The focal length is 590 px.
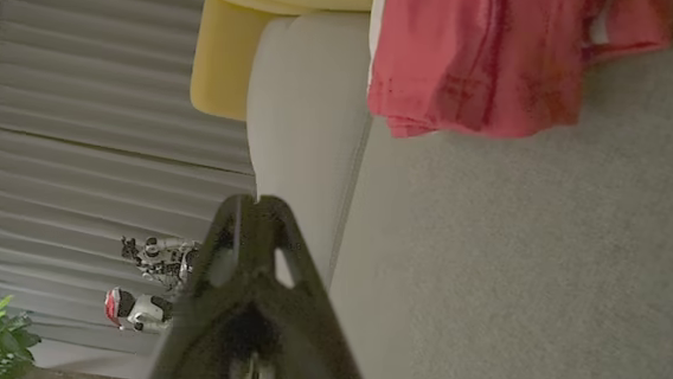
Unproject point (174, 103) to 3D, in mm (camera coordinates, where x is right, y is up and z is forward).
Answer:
(-1096, 585, 3850)

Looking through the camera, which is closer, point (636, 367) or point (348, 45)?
point (636, 367)

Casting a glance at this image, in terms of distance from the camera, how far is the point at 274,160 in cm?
124.0

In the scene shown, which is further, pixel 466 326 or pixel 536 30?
pixel 466 326

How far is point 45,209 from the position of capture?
3919mm

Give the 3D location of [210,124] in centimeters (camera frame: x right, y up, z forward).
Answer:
(-86.3, 44.4, 392.4)

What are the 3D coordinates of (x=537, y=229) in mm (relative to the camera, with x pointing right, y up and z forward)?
(81, -16, 252)

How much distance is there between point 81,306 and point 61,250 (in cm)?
45.9

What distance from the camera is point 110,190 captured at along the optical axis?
12.958ft

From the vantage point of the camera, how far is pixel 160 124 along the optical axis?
3877mm

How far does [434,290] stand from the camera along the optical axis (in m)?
0.323

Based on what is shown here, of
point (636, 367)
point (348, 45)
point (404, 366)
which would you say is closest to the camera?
point (636, 367)

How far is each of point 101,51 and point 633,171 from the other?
3.947 meters

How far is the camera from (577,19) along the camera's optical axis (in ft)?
0.666

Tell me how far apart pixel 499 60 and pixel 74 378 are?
3.991m

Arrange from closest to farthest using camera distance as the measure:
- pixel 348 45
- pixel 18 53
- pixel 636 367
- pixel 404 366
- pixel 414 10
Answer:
pixel 636 367 → pixel 414 10 → pixel 404 366 → pixel 348 45 → pixel 18 53

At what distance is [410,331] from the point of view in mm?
340

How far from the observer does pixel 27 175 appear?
12.589ft

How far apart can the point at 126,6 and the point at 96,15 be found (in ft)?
0.682

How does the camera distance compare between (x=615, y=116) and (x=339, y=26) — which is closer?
(x=615, y=116)

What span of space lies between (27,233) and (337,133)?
12.737ft

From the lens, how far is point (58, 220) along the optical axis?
395.7 cm

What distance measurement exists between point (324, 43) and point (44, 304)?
12.872ft
